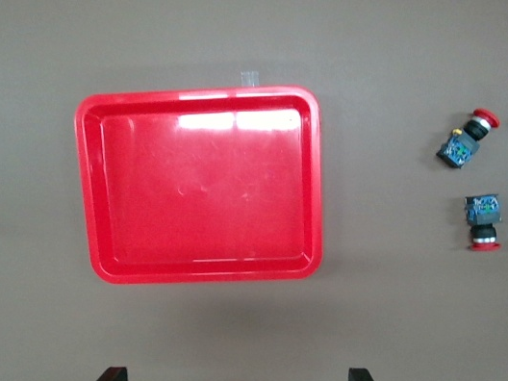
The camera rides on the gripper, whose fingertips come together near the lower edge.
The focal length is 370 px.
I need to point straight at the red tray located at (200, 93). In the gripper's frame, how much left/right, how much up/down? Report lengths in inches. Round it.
left by 3, up by 9
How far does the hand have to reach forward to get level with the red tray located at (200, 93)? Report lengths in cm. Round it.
35
